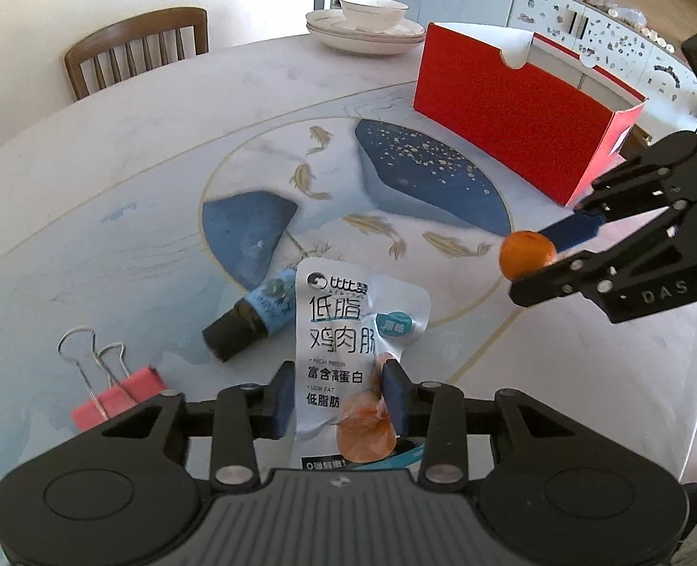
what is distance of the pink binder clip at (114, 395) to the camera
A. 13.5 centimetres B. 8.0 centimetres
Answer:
A
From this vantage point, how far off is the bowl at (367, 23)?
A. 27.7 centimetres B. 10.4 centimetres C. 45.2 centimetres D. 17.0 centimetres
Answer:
C
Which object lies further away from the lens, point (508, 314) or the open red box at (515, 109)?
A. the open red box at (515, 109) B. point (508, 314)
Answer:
A
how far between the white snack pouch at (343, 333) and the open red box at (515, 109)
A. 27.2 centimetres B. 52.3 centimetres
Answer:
A
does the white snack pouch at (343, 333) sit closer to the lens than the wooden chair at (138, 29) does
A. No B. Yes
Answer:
B
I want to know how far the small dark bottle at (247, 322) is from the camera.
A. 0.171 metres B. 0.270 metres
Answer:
A
